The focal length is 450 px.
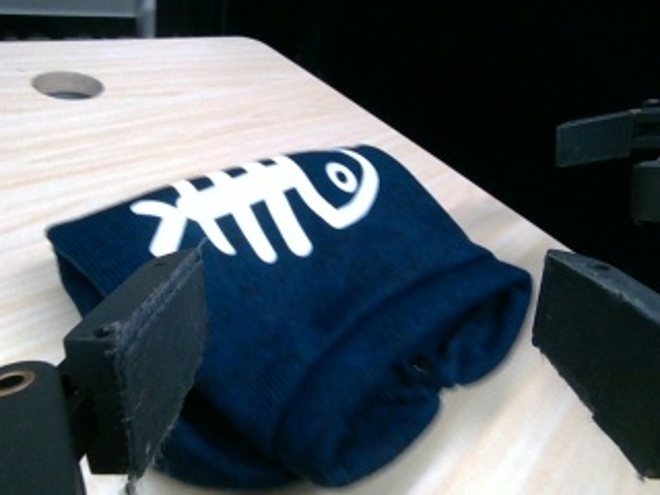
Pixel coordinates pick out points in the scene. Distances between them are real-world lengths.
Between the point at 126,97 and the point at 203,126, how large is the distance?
68mm

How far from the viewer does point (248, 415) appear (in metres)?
0.16

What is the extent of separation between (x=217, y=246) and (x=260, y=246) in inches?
0.89

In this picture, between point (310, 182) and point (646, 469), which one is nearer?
point (646, 469)

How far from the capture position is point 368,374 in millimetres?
180

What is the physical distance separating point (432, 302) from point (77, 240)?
0.16 meters

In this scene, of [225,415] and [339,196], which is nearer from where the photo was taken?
[225,415]

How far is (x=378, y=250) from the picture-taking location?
0.23 m

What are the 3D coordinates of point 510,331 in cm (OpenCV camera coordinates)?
(8.9, 4.1, 22.0)

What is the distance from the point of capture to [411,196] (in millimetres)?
276

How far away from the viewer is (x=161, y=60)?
1.413 ft

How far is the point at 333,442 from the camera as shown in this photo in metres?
0.15

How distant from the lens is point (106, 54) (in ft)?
1.35

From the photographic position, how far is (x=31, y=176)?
269 millimetres

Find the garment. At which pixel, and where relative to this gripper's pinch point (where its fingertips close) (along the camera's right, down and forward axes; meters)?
(328, 310), offset (-0.011, 0.022, 0.094)

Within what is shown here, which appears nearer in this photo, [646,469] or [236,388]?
[646,469]

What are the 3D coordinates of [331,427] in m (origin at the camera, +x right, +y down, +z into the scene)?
(0.000, 0.063, 0.157)

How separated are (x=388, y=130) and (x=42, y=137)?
0.970 ft
